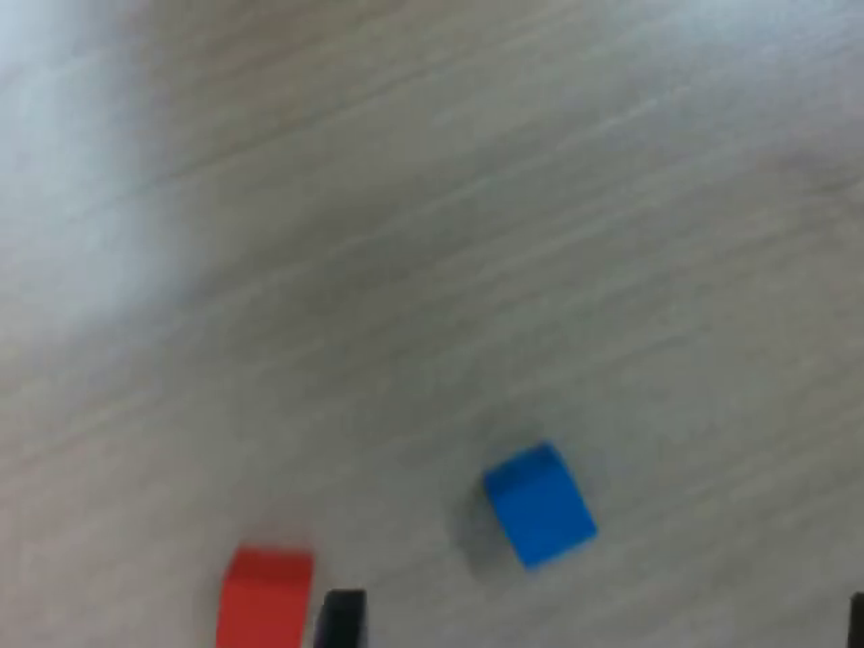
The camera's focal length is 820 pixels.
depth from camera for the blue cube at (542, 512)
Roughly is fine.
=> approximately 25 centimeters
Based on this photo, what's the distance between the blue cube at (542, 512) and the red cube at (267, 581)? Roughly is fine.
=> approximately 9 centimeters
